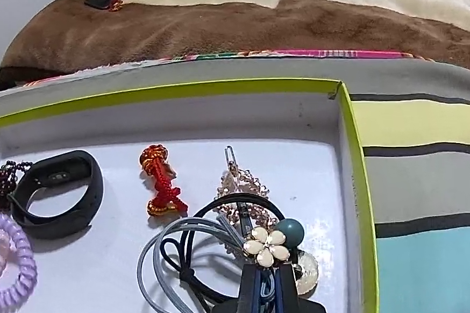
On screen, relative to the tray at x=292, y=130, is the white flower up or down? down
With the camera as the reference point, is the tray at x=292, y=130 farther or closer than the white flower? farther
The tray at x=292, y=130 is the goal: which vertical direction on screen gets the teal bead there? up
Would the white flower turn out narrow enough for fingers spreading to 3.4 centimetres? Yes.
